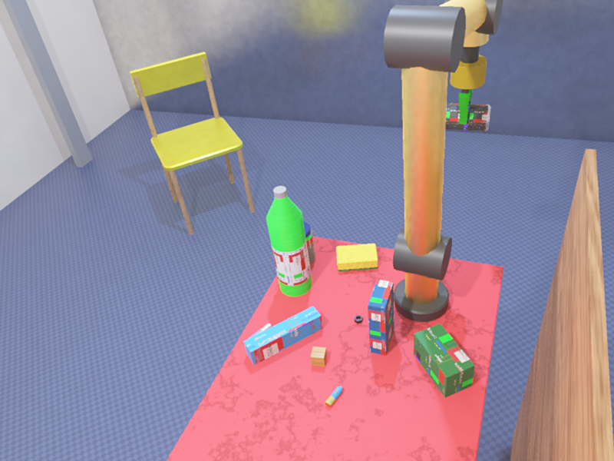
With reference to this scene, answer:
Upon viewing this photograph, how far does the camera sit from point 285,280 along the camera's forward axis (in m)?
1.35

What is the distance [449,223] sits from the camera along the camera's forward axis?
283.7 centimetres

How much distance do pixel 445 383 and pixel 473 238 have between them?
176.9cm

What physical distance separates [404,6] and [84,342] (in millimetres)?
2185

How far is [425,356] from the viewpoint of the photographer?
112.8 centimetres

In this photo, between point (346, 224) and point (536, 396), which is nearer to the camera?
point (536, 396)

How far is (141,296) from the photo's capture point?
2.65 m

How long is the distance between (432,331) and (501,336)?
121.9 centimetres

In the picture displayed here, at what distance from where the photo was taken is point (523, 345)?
2.17 m

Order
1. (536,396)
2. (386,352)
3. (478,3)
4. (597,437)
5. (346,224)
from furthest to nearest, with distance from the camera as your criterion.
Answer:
(346,224), (536,396), (386,352), (478,3), (597,437)

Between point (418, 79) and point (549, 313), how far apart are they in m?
0.76

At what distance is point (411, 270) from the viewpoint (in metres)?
1.19

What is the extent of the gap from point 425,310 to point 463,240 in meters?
1.56

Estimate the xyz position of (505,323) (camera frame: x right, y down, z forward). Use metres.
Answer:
(0.860, 0.404, 2.264)

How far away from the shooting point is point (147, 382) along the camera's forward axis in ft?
7.32

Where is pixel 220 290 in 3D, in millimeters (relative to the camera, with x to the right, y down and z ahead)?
(-434, 299, 2626)

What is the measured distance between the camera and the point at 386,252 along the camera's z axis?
147.5 cm

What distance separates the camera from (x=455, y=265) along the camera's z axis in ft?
4.61

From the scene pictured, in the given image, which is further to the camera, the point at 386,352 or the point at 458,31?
the point at 386,352

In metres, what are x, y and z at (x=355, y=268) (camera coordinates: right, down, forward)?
(0.133, 0.104, 1.426)

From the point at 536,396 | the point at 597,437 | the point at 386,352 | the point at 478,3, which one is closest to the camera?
the point at 597,437

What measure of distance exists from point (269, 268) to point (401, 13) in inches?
77.65

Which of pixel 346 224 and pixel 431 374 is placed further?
pixel 346 224
